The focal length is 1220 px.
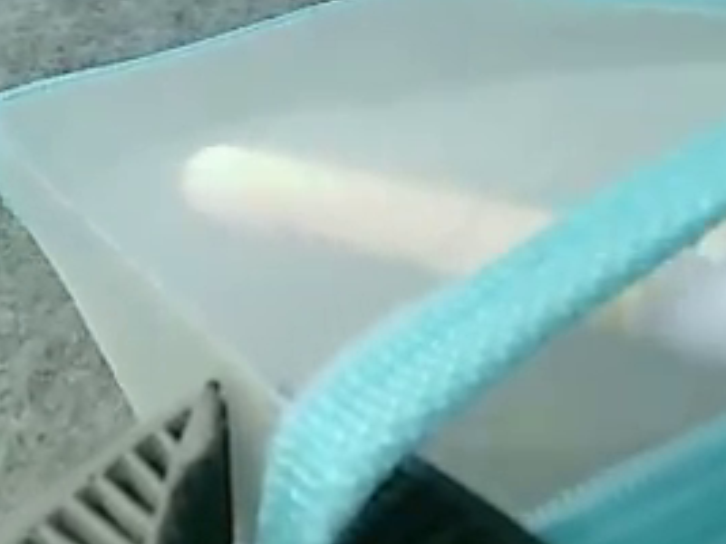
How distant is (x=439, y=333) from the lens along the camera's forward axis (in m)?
0.105

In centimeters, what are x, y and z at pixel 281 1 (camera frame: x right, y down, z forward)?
(-1.9, -6.5, 29.0)

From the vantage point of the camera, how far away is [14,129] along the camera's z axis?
0.262m

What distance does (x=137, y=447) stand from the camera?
0.119 meters

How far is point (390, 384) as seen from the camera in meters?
0.103

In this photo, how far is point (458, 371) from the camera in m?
0.103

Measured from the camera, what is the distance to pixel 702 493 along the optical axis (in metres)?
0.122

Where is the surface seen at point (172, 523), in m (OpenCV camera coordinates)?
(-0.016, 0.022, 0.107)

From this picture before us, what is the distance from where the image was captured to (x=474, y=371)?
4.09 inches

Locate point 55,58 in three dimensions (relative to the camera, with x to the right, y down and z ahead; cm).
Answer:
(-7.1, -4.9, 28.2)

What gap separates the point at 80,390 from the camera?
225 mm

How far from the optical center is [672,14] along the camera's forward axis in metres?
0.267

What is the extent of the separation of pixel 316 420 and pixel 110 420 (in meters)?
0.124
